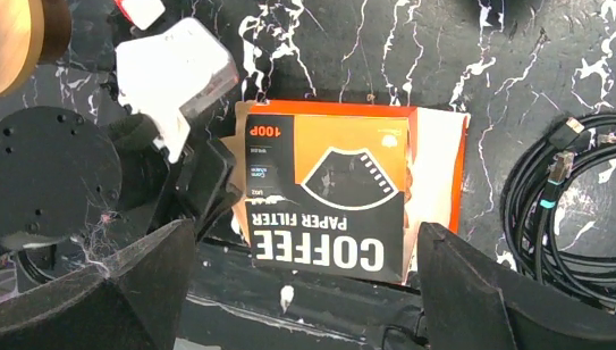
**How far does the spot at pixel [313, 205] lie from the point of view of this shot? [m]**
0.396 m

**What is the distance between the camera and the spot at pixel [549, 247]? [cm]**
39.1 cm

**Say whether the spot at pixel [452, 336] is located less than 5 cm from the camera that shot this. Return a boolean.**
false

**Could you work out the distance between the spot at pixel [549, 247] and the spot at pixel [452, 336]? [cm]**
32.6 cm

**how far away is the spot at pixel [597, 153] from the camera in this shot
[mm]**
351 mm

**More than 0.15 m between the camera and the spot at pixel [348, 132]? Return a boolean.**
true

